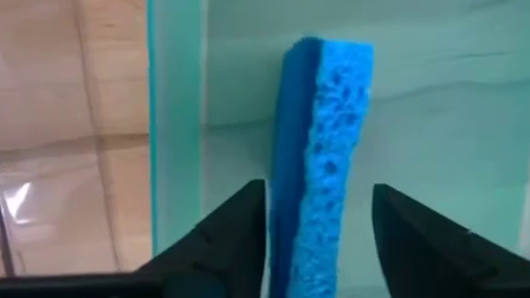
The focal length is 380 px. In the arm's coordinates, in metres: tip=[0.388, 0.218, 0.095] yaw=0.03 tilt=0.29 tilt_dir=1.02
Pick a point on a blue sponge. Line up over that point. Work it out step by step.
Blue sponge: at (316, 176)
Spot straight below the gripper: (324, 199)
Offset right in the image: about -0.009 m
Offset up in the image: about 0.012 m
Image right, in the arm's axes = (cos(yaw), sin(yaw)) = (cos(0.03), sin(0.03)) = (1.000, 0.030)
Image up, in the arm's axes = (-sin(yaw), cos(yaw)) = (-0.030, 1.000)
Move = offset right * image right + offset up * image up = -0.009 * (1.000, 0.030) + 0.012 * (-0.030, 1.000) = (-0.009, 0.012) m
Target = tip + move = (0.388, 0.218) + (-0.009, 0.012) = (0.379, 0.230) m
Length of the move = sqrt((-0.009)^2 + 0.012^2) = 0.015 m
Lined up already (within 0.02 m)? 0.015 < 0.02, so yes
